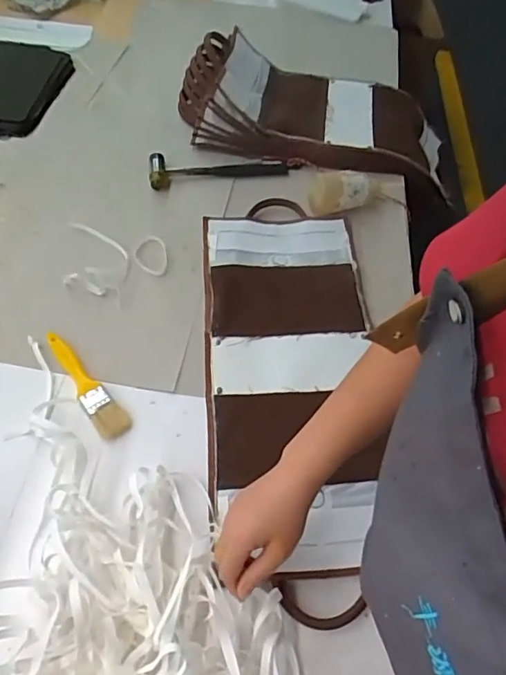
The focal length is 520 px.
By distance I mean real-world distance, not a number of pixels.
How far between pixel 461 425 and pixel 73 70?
1120 mm

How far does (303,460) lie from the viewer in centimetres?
46.0

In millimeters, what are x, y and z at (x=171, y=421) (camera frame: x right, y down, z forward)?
(-101, 104, 638)

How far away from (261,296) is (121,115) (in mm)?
562

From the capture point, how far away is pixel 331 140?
0.90 meters

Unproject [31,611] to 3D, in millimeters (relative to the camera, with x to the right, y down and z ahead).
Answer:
(-199, 245, 463)

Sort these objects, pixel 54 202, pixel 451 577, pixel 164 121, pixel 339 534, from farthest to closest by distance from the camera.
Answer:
pixel 164 121 > pixel 54 202 > pixel 339 534 > pixel 451 577

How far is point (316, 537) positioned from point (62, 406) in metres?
0.33

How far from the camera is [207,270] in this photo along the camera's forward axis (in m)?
0.76

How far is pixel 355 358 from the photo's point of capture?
0.69 m

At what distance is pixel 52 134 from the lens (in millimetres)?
942

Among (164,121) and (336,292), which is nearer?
(336,292)

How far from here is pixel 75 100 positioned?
0.99 meters

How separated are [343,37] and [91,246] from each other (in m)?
0.74

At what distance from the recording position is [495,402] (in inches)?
9.78

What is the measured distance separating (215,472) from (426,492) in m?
0.36

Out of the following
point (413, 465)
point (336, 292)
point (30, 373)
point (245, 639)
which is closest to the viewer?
point (413, 465)

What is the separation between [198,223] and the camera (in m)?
0.94

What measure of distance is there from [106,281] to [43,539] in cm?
36.8

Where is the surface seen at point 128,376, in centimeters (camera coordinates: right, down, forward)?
(-16.1, 5.1, 66.9)

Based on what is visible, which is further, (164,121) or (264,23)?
(264,23)

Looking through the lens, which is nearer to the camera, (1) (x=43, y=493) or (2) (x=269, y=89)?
(1) (x=43, y=493)

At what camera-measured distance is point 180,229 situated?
945 millimetres
